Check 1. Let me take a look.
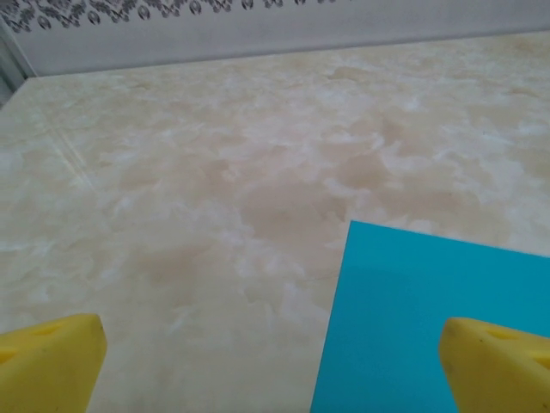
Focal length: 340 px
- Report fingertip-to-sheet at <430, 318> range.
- Looks like 116 mm.
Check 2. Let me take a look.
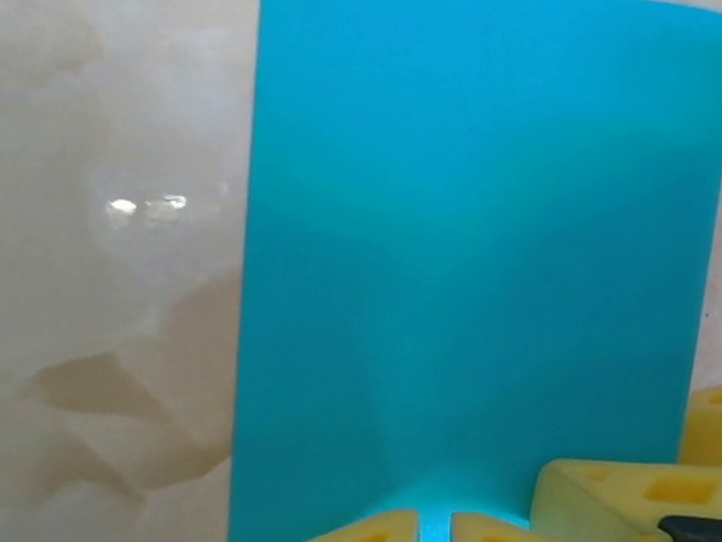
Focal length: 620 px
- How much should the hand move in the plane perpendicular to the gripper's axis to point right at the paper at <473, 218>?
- Move the gripper 6 mm right and 41 mm up.
